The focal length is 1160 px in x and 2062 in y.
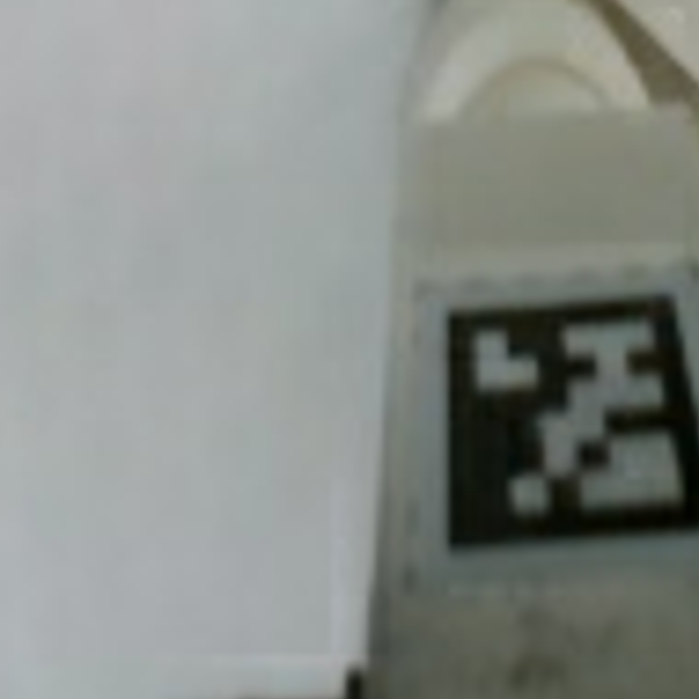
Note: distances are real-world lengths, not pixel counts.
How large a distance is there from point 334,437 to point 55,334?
0.039 metres

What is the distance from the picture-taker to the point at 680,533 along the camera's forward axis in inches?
3.08

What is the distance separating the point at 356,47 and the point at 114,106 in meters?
0.033

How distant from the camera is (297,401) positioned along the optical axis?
6.68 inches

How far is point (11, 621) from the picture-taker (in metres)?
0.178

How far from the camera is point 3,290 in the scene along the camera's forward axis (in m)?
0.170

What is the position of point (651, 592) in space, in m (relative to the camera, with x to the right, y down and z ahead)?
(0.020, 0.009, 0.076)

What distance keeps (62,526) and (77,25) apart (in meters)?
0.041

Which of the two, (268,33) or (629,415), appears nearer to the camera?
(629,415)

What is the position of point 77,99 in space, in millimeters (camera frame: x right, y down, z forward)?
(-37, -19, 164)

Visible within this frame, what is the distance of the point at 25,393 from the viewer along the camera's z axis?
172mm

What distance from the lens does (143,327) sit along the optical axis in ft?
0.556

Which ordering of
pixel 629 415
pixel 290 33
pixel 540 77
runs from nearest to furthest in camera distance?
pixel 629 415 → pixel 540 77 → pixel 290 33

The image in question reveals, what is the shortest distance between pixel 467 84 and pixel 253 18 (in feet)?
0.125

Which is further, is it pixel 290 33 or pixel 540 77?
pixel 290 33

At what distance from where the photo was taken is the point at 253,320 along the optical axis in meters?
0.168

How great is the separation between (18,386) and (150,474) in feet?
0.063

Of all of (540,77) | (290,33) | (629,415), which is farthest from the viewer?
(290,33)

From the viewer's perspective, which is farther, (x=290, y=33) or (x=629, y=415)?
(x=290, y=33)

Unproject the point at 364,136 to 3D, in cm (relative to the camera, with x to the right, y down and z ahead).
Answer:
(0.2, -1.7, 16.2)

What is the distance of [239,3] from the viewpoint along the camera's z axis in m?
0.160

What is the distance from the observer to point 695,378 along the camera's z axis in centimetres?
8.6
